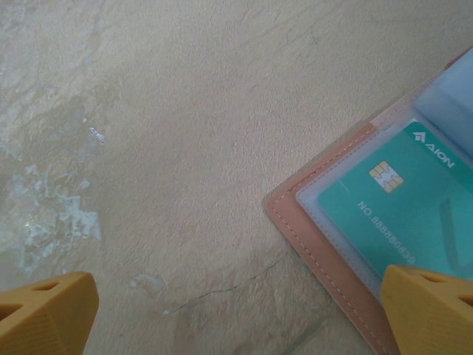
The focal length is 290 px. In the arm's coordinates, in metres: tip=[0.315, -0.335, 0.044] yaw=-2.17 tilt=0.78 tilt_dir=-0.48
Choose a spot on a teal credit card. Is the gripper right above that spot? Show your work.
Teal credit card: pixel (399, 200)
Where the gripper would land: (242, 278)
Gap right in the image ≈ 0.060 m
Gap up in the image ≈ 0.029 m
Image right, in the arm's axes = (cos(yaw), sin(yaw)) = (cos(-2.17), sin(-2.17)) = (-0.564, -0.826)
Image up, in the arm's axes = (-sin(yaw), cos(yaw)) = (0.826, -0.564)
Move = gap right · image right + gap up · image up = 0.060 · (-0.564, -0.826) + 0.029 · (0.826, -0.564) = (-0.010, -0.066) m
Goal = tip + move = (0.315, -0.335) + (-0.010, -0.066) = (0.305, -0.401) m
Length of the move = √((-0.010)² + (-0.066)²) = 0.067 m
Lined up (within 0.02 m)? 0.067 ≥ 0.02, so no
